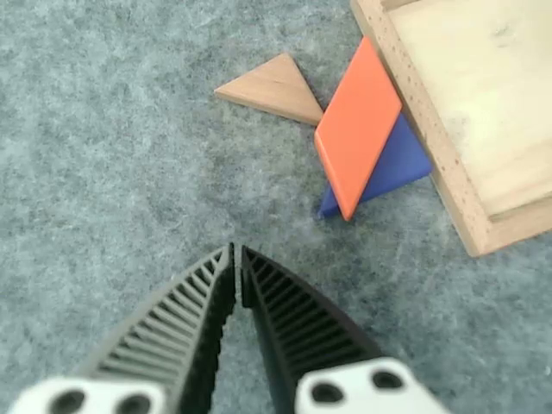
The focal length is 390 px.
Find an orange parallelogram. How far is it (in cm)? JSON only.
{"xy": [358, 129], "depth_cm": 12.5}
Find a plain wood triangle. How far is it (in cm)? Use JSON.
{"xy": [274, 87], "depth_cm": 14.3}
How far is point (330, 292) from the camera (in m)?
0.138
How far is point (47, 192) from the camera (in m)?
0.139
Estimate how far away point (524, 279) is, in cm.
13.9
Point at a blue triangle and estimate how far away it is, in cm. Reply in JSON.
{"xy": [398, 159], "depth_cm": 13.5}
